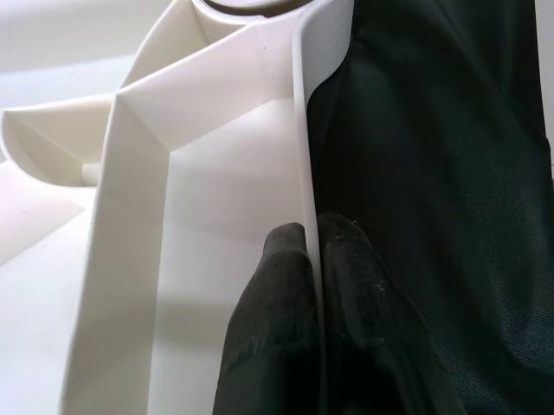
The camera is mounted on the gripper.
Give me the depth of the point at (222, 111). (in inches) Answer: around 5.6 inches
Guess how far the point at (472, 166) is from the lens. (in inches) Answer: around 4.3 inches
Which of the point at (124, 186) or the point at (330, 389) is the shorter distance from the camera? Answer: the point at (330, 389)
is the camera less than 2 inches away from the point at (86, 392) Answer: no
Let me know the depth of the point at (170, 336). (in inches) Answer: around 4.9 inches
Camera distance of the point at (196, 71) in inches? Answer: around 4.8 inches
